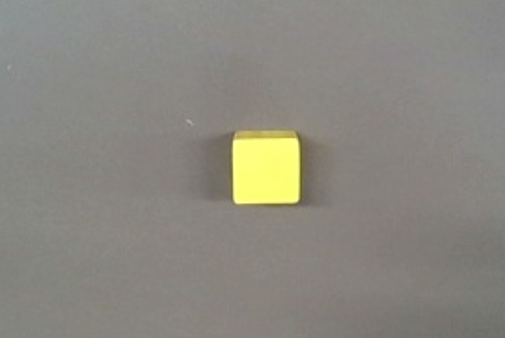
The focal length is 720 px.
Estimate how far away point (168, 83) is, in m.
0.576
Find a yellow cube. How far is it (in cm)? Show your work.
Pixel: (263, 154)
Opposite edges: (265, 131), (265, 204)
Size in pixels = 204 - 131 = 73 px
True size: about 5.4 cm
Distance = focal length * true size / size in pixels = 720 * 5.4 / 73 = 53.3 cm
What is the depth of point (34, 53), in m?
0.572
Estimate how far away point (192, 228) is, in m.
0.596
